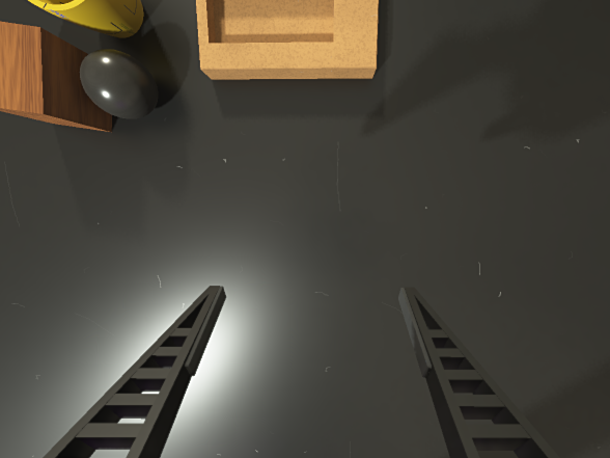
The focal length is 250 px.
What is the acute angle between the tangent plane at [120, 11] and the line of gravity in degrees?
14
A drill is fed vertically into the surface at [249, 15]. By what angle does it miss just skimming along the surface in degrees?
90
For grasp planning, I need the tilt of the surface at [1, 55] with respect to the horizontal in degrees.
0
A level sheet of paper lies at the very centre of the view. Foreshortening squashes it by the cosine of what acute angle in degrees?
11
